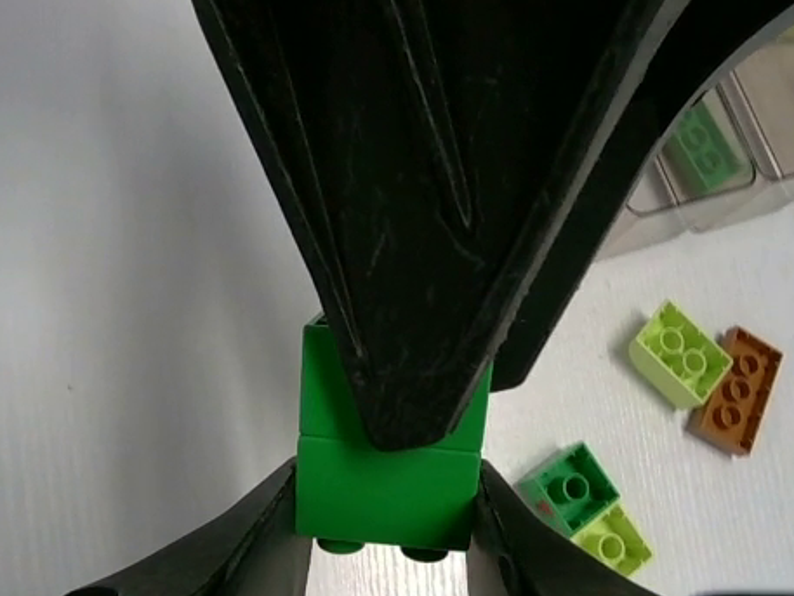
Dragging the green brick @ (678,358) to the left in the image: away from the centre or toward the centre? Toward the centre
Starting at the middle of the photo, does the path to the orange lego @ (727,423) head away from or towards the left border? Away from
